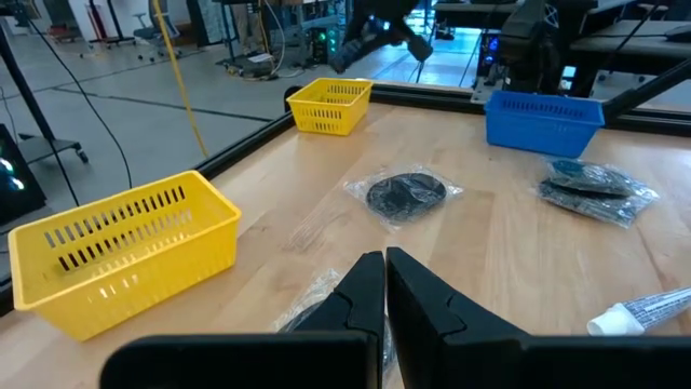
how far forward along the tool axis is the white tube at (632, 317) relative to the finger tips
I need it in centimeters. A rough figure will do. Number only.
9
how far forward along the tool axis is the yellow tray at (104, 258) relative to the finger tips
I need it in centimeters. A rough figure will do. Number only.
18
How far left or right of the fingertips is the white tube at (632, 317), in centimeters? A rough figure will do. Number only. Positive means right.
+18
Is the yellow tray at (104, 258) right of the gripper or left of it?
left
How far is the white tube at (632, 317) displaced vertically from the end effector's aim, in the end effector frame, in centimeters? A rough figure will do. Number only. Count up as positive.
-10
